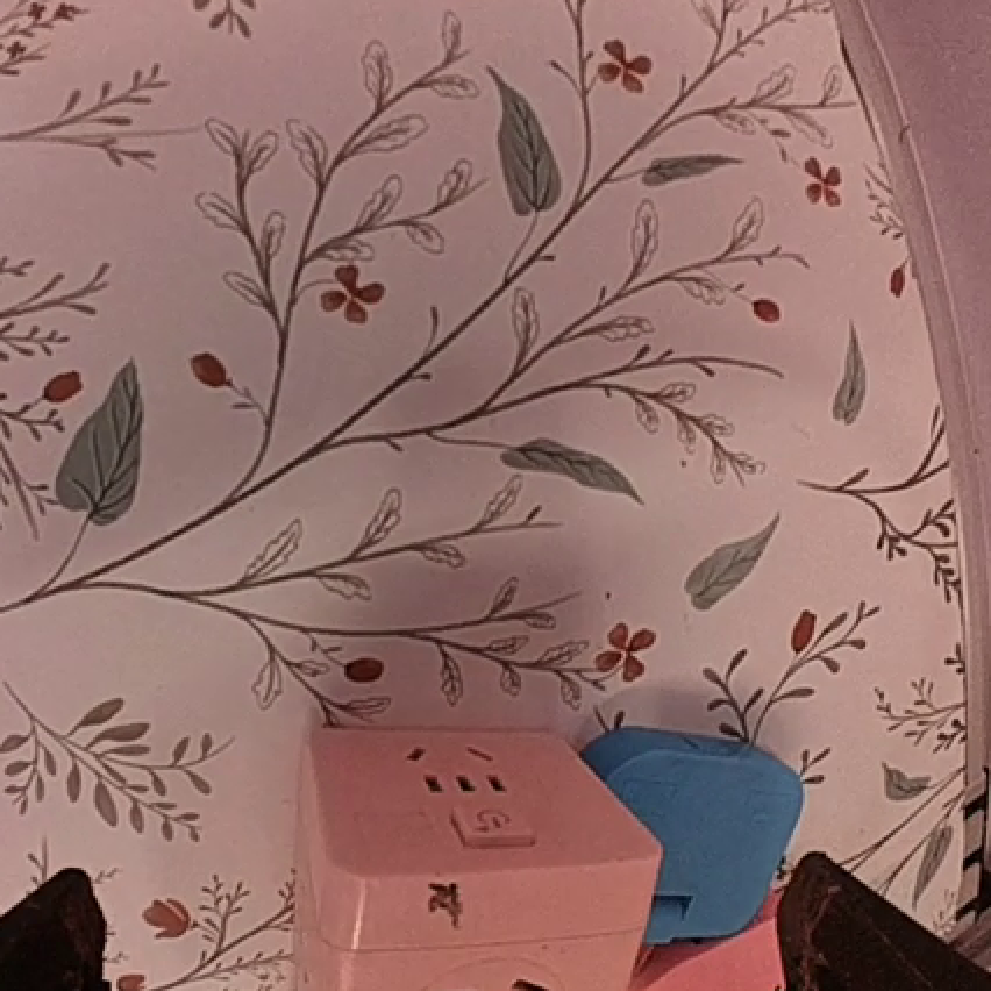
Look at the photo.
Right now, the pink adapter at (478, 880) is twenty-five millimetres from the gripper tips.
